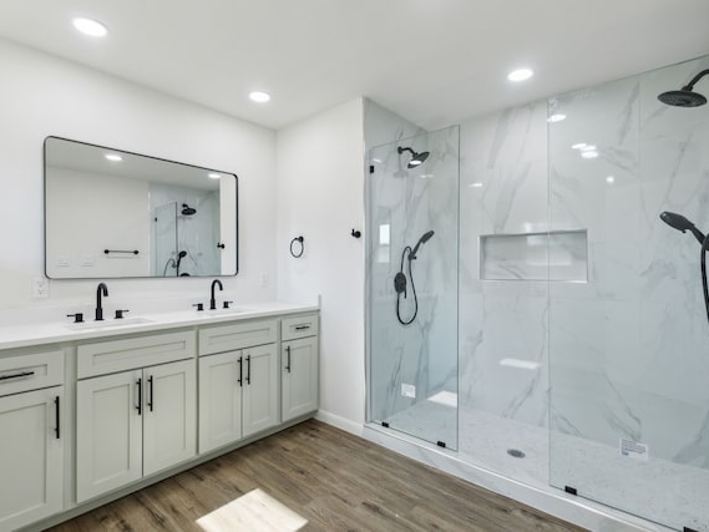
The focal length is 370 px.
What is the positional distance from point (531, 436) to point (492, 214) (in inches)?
71.3

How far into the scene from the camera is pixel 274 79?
2608 mm

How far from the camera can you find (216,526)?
1.85 meters

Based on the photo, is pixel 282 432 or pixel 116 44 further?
pixel 282 432

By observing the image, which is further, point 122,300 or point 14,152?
point 122,300

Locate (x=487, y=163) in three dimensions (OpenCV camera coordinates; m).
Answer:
(1.19, -0.92, 3.34)

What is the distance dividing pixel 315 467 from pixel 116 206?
88.0 inches

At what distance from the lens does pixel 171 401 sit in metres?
2.23

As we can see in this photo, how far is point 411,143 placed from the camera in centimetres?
296

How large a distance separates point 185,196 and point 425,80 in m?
2.02

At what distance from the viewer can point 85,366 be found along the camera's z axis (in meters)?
1.89

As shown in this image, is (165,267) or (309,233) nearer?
(165,267)

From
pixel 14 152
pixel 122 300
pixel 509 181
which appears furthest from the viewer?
pixel 509 181

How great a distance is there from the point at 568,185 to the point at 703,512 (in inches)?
73.8

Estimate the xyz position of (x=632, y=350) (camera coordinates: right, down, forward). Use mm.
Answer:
(1681, 513, 2280)

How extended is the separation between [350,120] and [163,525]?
2.89m

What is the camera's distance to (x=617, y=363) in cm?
228

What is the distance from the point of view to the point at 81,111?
7.76 feet

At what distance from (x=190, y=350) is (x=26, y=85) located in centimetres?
186

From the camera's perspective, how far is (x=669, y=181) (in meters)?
2.15

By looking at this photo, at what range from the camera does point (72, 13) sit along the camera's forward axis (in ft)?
6.25

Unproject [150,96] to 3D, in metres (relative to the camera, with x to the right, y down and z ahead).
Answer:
(-1.51, -1.25, 2.69)

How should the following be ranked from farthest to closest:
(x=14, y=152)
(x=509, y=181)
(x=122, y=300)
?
(x=509, y=181)
(x=122, y=300)
(x=14, y=152)
